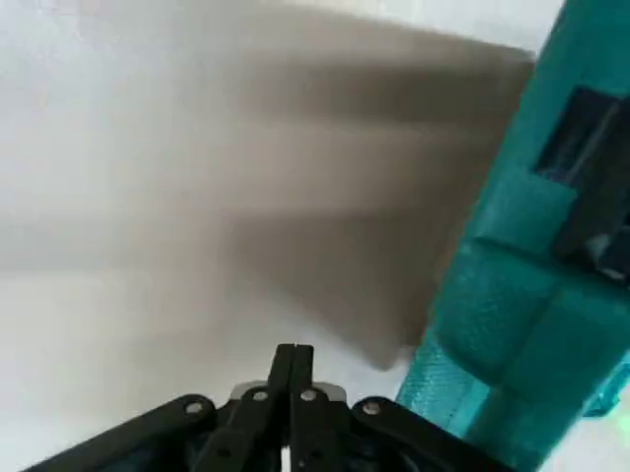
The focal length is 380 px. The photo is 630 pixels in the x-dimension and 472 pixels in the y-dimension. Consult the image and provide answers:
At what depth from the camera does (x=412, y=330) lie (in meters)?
0.37

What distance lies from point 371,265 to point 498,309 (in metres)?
0.17

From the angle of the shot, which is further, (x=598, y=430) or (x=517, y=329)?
(x=598, y=430)

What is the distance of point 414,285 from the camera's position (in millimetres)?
341

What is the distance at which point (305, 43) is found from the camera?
235 millimetres

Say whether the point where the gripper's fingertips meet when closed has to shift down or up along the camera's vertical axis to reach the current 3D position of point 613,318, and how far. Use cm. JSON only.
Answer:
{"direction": "up", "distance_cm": 2.5}

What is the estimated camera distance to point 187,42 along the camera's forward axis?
0.22 meters

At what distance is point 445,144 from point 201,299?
22.2cm

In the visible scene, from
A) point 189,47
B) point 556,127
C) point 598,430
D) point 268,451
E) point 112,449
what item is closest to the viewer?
point 112,449

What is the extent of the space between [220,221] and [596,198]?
0.22 meters

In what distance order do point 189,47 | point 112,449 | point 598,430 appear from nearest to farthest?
point 112,449 → point 189,47 → point 598,430

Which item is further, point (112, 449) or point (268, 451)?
point (268, 451)

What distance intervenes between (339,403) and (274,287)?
208 millimetres

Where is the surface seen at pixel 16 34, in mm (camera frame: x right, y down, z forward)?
(-160, -110, 202)

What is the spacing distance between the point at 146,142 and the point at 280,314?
168 mm

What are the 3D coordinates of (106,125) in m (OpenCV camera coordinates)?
(-0.128, -0.071, 0.231)

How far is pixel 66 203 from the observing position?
0.24m

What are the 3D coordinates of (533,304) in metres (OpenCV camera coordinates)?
(0.079, 0.023, 0.139)

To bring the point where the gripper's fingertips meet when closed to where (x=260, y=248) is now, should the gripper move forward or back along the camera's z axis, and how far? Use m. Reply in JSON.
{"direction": "forward", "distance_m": 0.135}

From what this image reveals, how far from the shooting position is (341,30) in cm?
23.6

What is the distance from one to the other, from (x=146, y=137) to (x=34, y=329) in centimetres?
17.1

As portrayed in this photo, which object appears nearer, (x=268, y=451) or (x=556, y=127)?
(x=268, y=451)

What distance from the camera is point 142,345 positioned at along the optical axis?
30.8 cm

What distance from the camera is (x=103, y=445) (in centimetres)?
8.7

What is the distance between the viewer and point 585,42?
122mm

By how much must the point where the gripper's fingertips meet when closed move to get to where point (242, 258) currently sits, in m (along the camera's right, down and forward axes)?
(-0.048, -0.038, 0.136)

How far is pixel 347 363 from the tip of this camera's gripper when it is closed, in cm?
22.4
